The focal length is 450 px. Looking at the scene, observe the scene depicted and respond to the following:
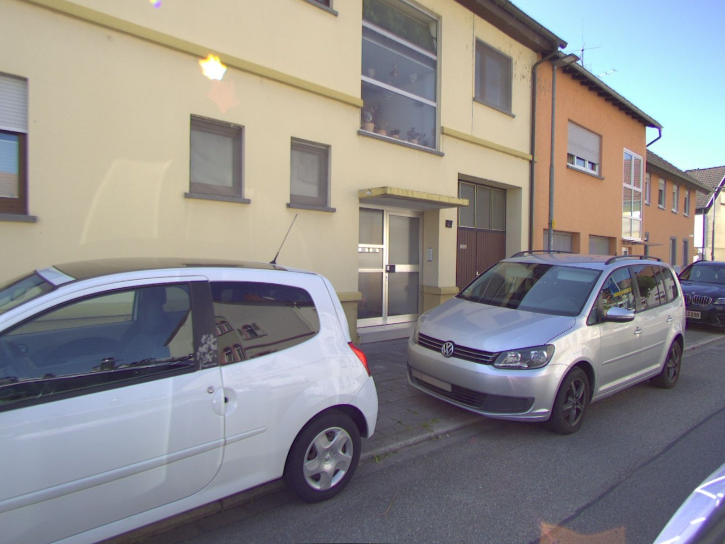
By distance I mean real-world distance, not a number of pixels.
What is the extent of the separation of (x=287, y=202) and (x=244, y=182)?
2.33 ft

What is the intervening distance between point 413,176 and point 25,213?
6012mm

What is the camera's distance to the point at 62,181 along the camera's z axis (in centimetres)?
473

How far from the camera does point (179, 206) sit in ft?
18.3

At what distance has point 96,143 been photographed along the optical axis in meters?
4.93

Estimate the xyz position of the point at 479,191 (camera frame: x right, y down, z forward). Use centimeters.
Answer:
(275, -184, 1071)

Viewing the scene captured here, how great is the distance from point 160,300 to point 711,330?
1242cm

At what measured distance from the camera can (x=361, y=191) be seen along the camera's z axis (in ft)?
24.6

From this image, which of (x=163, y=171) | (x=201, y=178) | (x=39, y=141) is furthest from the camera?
(x=201, y=178)

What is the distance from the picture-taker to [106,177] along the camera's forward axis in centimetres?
501

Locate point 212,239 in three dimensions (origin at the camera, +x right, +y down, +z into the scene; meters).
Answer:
(-1.98, -0.42, 5.87)

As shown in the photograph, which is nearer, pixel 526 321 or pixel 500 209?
pixel 526 321

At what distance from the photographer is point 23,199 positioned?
181 inches

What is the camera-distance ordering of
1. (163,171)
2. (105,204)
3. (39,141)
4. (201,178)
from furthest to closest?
1. (201,178)
2. (163,171)
3. (105,204)
4. (39,141)

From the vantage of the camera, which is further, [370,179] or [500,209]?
[500,209]

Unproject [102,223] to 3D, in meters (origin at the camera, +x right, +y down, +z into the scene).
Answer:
(-2.94, -0.53, 4.99)

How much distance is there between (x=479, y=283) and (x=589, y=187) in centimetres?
1018

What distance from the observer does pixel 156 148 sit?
17.5ft

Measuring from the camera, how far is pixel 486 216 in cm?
1196

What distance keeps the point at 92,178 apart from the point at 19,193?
2.30 ft

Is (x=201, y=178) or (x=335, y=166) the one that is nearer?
(x=201, y=178)

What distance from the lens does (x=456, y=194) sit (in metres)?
9.36

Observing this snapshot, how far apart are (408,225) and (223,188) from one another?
4.76 metres
